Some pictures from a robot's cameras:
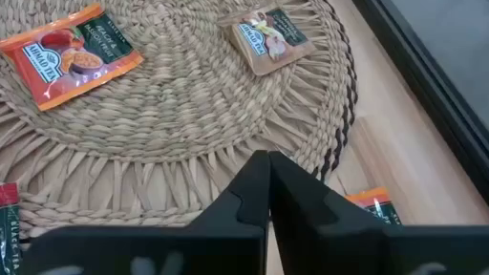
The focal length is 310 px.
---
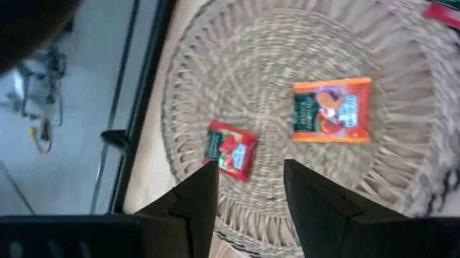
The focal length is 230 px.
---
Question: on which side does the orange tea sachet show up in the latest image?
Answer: right

